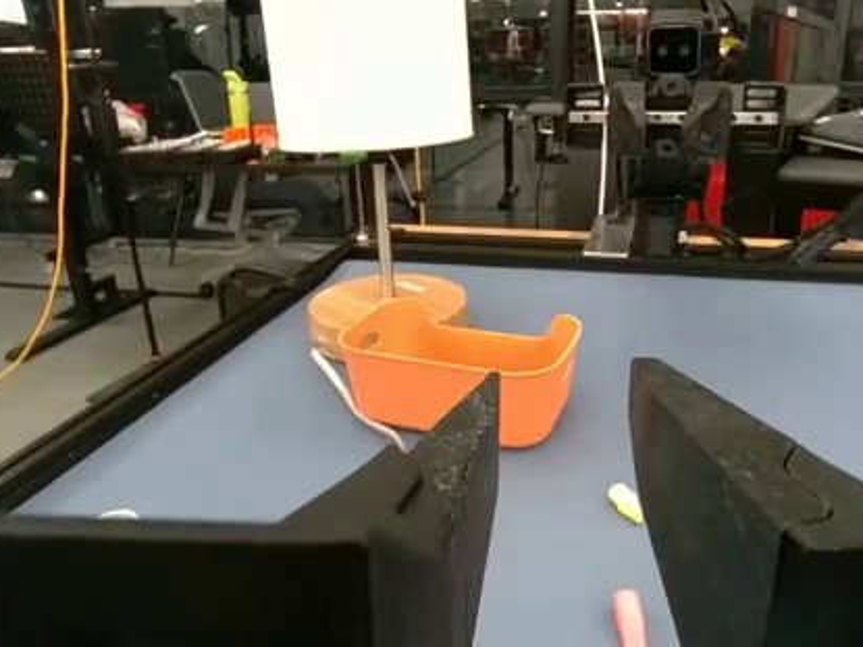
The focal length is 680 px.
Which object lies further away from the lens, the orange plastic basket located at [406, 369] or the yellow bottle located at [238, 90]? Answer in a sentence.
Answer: The yellow bottle is further away.
